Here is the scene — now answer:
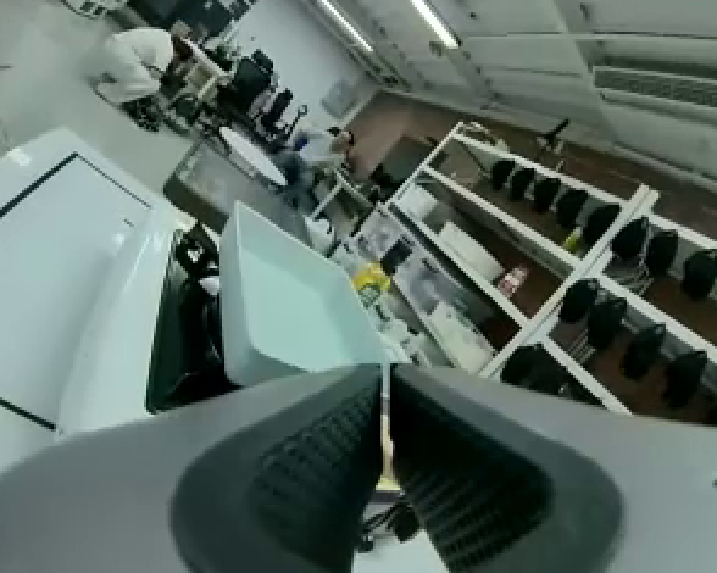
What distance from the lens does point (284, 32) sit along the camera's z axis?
397.0cm

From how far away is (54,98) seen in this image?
185.0 cm

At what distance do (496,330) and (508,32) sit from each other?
265.2cm

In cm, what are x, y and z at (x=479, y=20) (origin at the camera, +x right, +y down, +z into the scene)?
(118.7, -253.2, 282.1)

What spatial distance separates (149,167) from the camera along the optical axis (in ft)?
7.696

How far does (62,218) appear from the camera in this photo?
33.7 centimetres

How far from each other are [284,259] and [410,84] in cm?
499.5

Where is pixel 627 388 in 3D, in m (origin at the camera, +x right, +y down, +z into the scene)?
(1.252, 0.550, 1.541)

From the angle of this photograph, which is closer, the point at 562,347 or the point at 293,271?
the point at 293,271

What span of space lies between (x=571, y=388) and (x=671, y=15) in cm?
217.7

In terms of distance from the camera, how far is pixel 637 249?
5.207 feet

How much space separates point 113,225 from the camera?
409 millimetres

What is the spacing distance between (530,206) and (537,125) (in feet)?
4.965

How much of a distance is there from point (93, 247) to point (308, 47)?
4894 mm

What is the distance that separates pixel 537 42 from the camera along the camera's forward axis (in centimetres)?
247.8

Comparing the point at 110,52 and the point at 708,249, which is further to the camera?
the point at 110,52

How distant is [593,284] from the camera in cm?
168.1

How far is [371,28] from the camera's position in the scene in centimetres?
403.8

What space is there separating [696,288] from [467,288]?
138.5 centimetres

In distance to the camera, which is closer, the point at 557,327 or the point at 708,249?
the point at 708,249

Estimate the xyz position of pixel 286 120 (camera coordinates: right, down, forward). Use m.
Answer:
(-0.995, -2.183, 4.517)

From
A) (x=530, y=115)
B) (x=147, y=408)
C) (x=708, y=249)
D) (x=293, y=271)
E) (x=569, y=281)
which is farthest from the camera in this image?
(x=530, y=115)

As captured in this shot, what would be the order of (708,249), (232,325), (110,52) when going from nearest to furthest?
1. (232,325)
2. (708,249)
3. (110,52)
